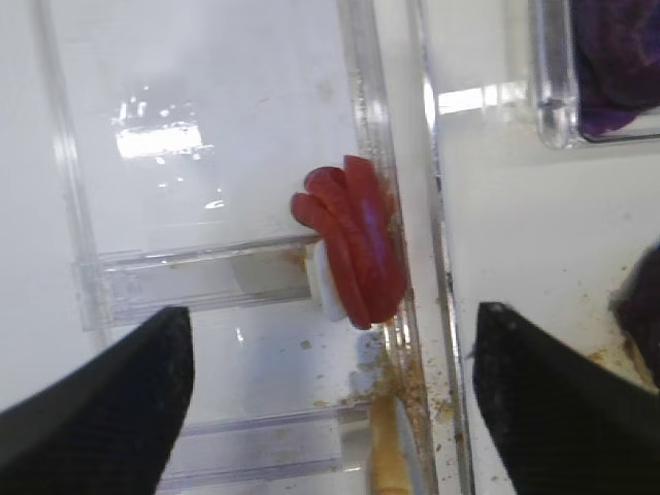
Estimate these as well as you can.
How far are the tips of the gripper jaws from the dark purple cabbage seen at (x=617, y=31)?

Approx. 218 millimeters

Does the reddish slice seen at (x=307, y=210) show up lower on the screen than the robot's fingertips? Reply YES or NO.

NO

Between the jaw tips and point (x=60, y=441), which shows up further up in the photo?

The jaw tips

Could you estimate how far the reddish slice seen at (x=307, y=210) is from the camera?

Approx. 241 millimeters

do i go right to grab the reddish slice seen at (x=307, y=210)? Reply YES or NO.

NO

